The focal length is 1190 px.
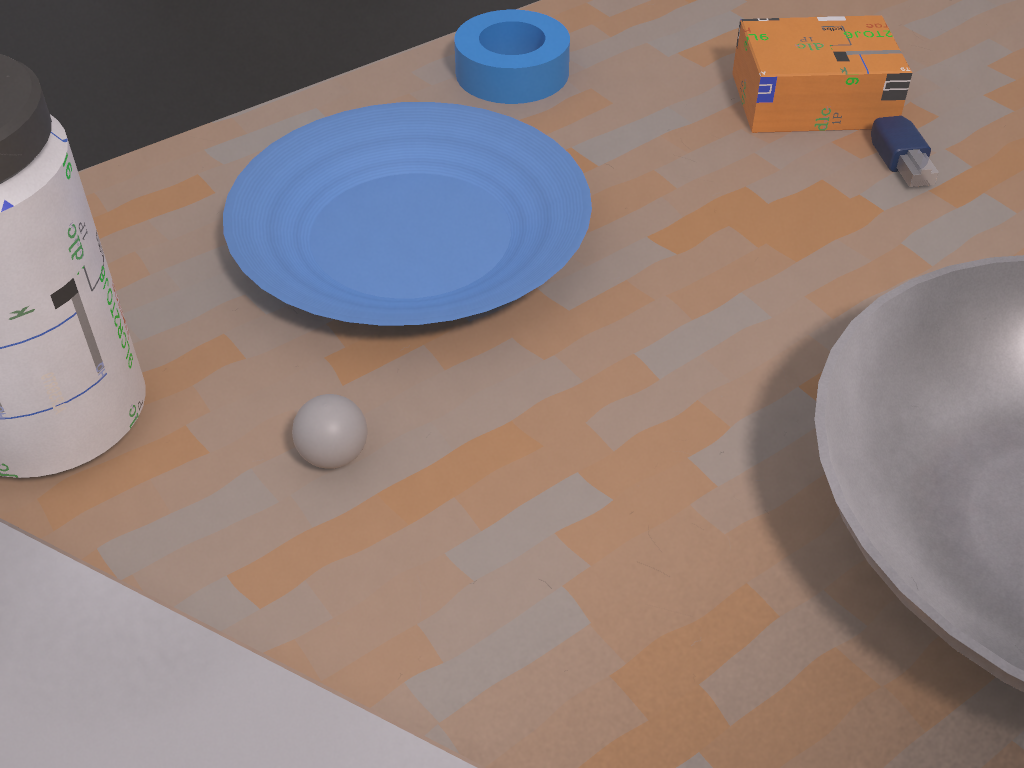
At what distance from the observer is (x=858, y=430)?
0.39m

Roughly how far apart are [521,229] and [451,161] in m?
0.06

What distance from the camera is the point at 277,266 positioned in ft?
1.51

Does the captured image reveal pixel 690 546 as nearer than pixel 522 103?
Yes

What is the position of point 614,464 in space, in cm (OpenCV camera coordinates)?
(3.5, 2.8, 40.8)

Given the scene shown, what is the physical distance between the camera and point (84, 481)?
0.40 meters

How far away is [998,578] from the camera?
0.37 meters

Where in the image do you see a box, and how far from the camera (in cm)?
(819,73), 52.8 cm

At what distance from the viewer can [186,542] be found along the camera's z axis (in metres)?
0.39

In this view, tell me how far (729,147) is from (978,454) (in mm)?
198

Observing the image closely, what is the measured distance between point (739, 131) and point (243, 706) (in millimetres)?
350

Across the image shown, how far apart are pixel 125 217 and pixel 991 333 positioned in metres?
0.35

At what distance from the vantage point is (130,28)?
2082 mm

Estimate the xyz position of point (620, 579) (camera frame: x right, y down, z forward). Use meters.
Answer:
(0.034, 0.061, 0.374)

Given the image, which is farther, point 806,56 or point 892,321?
point 806,56

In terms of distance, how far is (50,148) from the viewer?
1.134 ft

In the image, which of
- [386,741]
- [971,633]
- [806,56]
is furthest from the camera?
[806,56]

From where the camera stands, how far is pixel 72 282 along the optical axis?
36.2 cm
